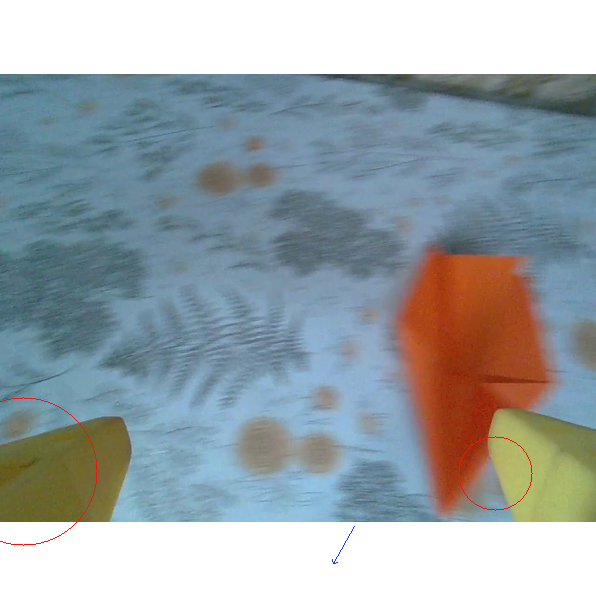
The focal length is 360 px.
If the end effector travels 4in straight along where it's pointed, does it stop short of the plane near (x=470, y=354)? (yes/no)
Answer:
yes
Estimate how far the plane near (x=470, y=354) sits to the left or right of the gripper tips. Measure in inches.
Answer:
5.3in right
